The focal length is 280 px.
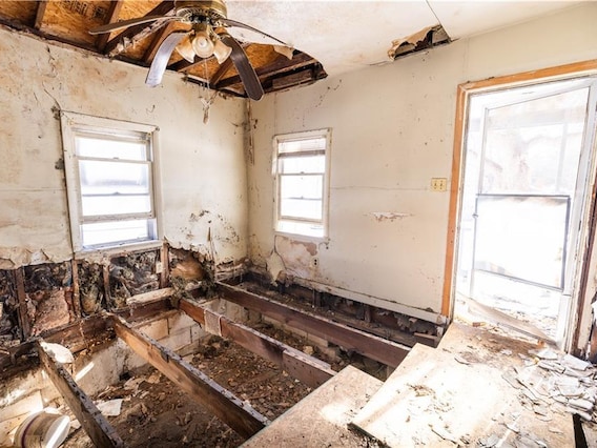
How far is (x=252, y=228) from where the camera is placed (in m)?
4.21

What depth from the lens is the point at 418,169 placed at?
2.62 m

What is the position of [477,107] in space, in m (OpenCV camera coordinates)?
(1.76, -1.15, 2.85)

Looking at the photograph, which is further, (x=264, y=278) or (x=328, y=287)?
(x=264, y=278)

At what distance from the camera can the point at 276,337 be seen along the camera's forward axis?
361 centimetres

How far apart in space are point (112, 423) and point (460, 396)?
2.67m

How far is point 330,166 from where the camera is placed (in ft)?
10.6

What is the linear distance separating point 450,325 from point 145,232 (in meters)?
3.38

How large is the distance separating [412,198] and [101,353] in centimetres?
340

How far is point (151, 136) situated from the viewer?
10.3 ft

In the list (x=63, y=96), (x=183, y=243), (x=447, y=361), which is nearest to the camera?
(x=447, y=361)

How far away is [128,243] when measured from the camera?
9.97 feet

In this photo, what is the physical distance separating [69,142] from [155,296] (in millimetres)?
1826

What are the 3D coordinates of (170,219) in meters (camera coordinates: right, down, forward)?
(-1.57, -0.06, 3.35)

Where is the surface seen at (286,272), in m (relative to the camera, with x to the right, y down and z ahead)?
(-0.17, 0.66, 3.79)

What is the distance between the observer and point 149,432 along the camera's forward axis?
223cm

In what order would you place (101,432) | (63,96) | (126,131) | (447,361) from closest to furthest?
1. (101,432)
2. (447,361)
3. (63,96)
4. (126,131)

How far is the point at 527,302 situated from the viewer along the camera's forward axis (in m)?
3.39

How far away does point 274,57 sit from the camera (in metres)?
3.19

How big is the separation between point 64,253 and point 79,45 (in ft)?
6.42

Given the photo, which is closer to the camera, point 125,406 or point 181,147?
point 125,406

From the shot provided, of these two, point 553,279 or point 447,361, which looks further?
point 553,279

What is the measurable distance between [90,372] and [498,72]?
4400 millimetres
